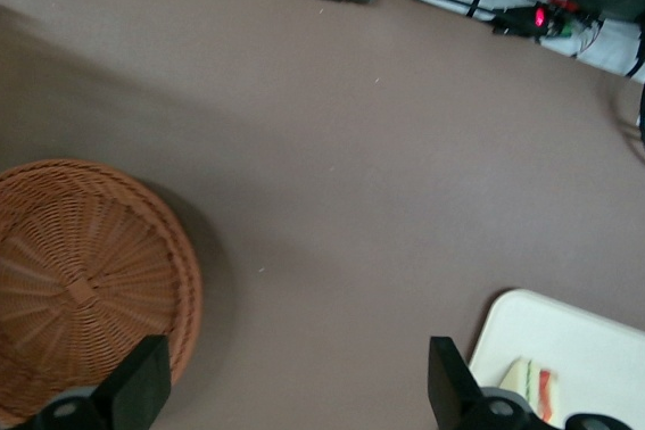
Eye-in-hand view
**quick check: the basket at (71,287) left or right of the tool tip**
left

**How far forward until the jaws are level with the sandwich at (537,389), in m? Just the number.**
0.296

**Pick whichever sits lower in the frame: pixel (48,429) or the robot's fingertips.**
pixel (48,429)

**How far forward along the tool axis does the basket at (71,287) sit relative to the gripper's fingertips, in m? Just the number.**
0.321

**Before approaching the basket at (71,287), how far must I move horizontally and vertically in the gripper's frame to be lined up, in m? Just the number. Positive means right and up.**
(-0.284, -0.099)

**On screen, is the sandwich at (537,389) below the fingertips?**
yes

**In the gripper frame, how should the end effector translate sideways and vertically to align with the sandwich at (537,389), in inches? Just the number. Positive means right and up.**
(+9.5, -8.3)

